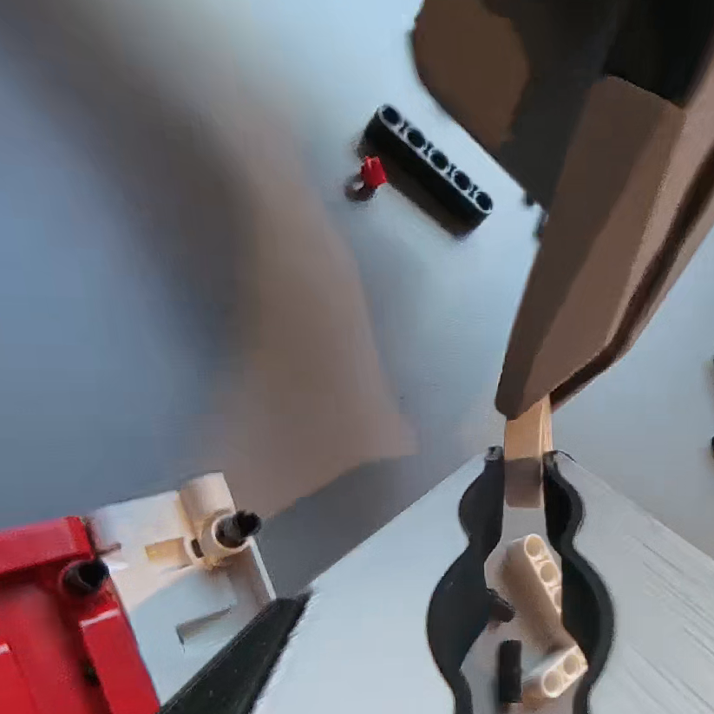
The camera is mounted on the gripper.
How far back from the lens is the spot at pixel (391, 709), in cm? About 7.3 cm from the camera.
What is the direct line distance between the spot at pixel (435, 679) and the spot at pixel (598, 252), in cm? That's roughly 7.8 cm.
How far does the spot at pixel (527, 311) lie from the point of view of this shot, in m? That's 0.133 m.
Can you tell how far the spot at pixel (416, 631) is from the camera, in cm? Maybe 8.5 cm.
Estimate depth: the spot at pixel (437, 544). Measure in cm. Its depth is about 10.3 cm.
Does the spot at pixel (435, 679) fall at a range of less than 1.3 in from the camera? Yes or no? No.
